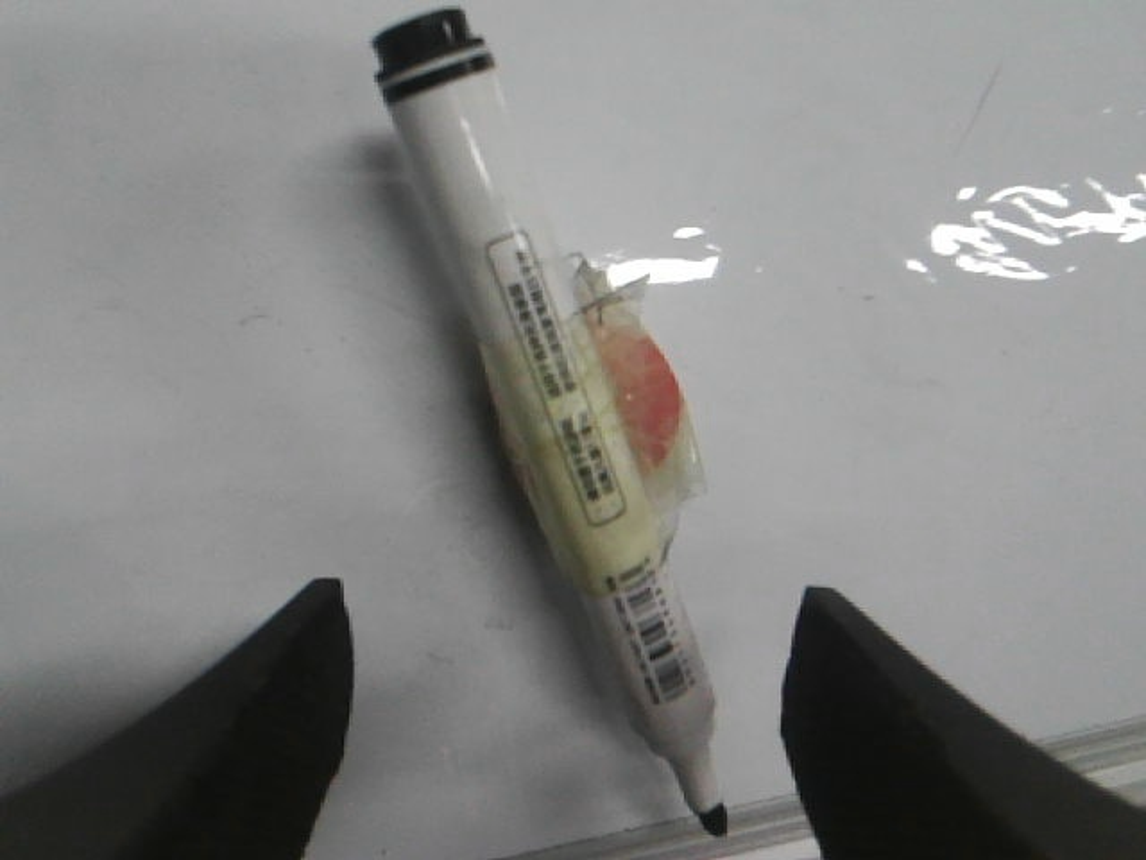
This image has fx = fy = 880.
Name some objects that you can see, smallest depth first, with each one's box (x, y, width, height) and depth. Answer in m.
- white marker pen: [374, 9, 353, 826]; 0.127 m
- clear plastic candy wrapper: [500, 254, 206, 298]; 0.138 m

